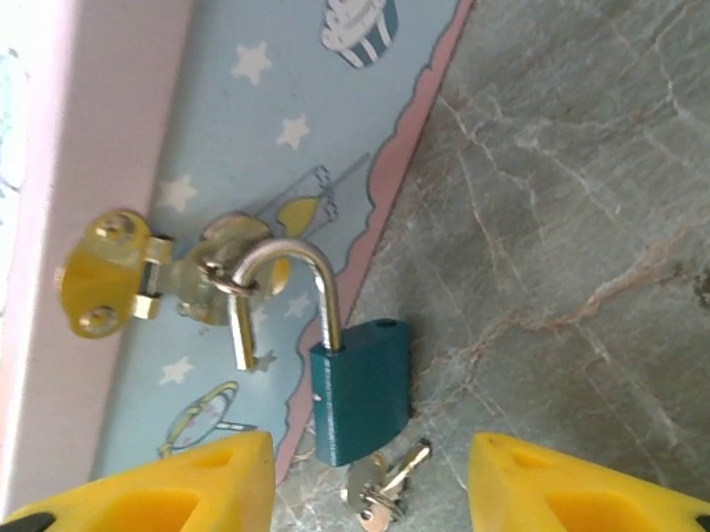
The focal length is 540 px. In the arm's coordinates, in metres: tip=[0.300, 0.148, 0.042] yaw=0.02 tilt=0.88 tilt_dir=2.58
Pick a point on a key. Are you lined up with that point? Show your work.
Key: pixel (382, 487)
Spot straight below the gripper: (469, 419)
Offset right in the image ≈ -0.024 m
Offset up in the image ≈ -0.023 m
Image right, in the arm's axes = (cos(yaw), sin(yaw)) = (cos(0.02), sin(0.02)) = (1.000, 0.020)
Image up, in the arm's axes = (-sin(yaw), cos(yaw)) = (-0.020, 1.000)
Move = offset right · image right + offset up · image up = -0.024 · (1.000, 0.020) + (-0.023) · (-0.020, 1.000) = (-0.024, -0.023) m
Goal = tip + move = (0.300, 0.148) + (-0.024, -0.023) = (0.276, 0.125) m
Length of the move = √((-0.024)² + (-0.023)²) = 0.033 m
Lined up (within 0.02 m)? 0.033 ≥ 0.02, so no
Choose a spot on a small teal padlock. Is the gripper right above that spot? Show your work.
Small teal padlock: pixel (360, 397)
Spot straight below the gripper: (469, 419)
Offset right in the image ≈ -0.016 m
Offset up in the image ≈ 0.005 m
Image right, in the arm's axes = (cos(yaw), sin(yaw)) = (cos(0.02), sin(0.02)) = (1.000, 0.020)
Image up, in the arm's axes = (-sin(yaw), cos(yaw)) = (-0.020, 1.000)
Move = offset right · image right + offset up · image up = -0.016 · (1.000, 0.020) + 0.005 · (-0.020, 1.000) = (-0.016, 0.005) m
Goal = tip + move = (0.300, 0.148) + (-0.016, 0.005) = (0.284, 0.153) m
Length of the move = √((-0.016)² + 0.005²) = 0.017 m
Lined up (within 0.02 m)? 0.017 < 0.02, so yes
